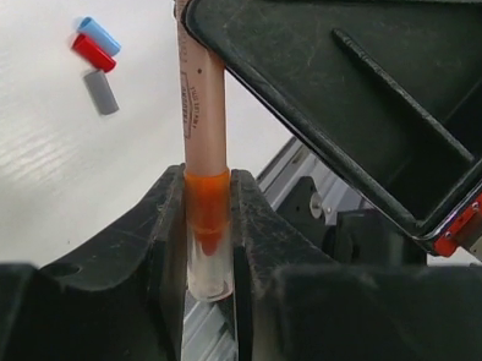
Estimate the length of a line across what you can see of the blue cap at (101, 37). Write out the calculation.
Physical span ≈ 3.1 cm
Edge pixels: (82, 22), (119, 50)
Span in pixels = √((119 − 82)² + (50 − 22)²) = 46 px
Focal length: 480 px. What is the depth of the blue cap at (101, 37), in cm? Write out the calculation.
Distance = focal length × physical span / span in pixels = 480 × 3.1 / 46 = 32.3 cm
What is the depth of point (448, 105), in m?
0.13
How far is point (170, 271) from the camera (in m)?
0.09
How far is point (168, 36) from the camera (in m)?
0.39
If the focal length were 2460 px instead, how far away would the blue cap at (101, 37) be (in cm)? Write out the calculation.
Distance = focal length × physical span / span in pixels = 2460 × 3.1 / 46 = 165.8 cm
